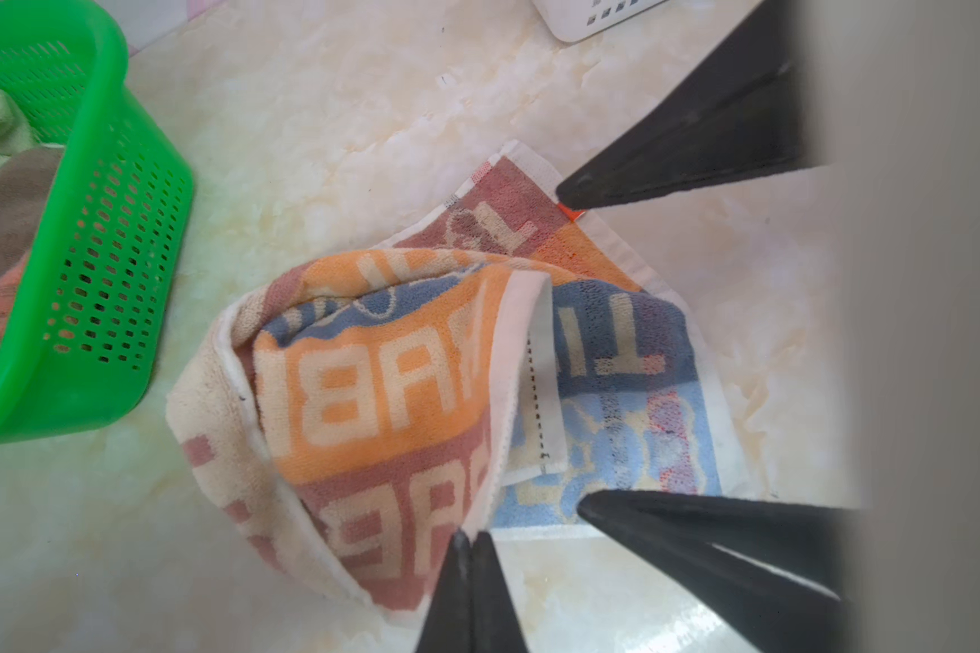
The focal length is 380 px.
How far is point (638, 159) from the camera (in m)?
0.094
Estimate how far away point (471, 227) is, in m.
0.250
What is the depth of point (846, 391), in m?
0.195
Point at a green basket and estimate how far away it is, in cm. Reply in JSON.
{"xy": [70, 372], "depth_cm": 19.9}
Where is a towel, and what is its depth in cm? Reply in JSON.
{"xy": [465, 374], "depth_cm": 16.8}
